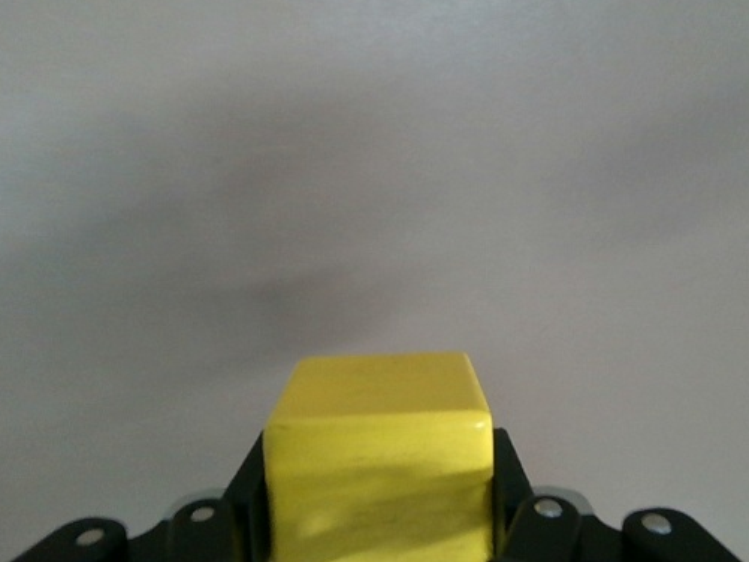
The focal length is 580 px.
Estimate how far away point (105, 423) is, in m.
0.342
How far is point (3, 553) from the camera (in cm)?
36.0
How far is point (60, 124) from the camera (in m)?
0.289
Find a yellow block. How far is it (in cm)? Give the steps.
Position in the image: (378, 443)
Edge pixels: (266, 476), (491, 476)
Size in pixels = 491 - 266 = 225 px
Actual size ≈ 4.8 cm
Distance from the camera = focal length × actual size / size in pixels = 580 × 4.8 / 225 = 12.4 cm
